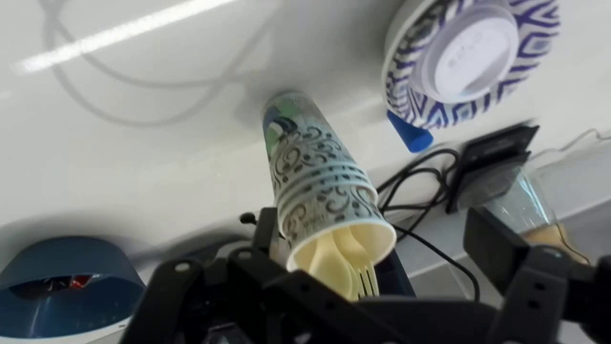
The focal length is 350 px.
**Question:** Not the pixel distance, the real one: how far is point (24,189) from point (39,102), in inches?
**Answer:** 4.8 inches.

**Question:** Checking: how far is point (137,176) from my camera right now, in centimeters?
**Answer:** 38.8 centimeters.

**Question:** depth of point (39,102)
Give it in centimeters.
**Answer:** 28.7 centimeters.

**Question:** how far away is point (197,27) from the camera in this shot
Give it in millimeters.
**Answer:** 278 millimeters.

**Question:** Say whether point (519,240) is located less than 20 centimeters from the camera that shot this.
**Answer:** Yes.

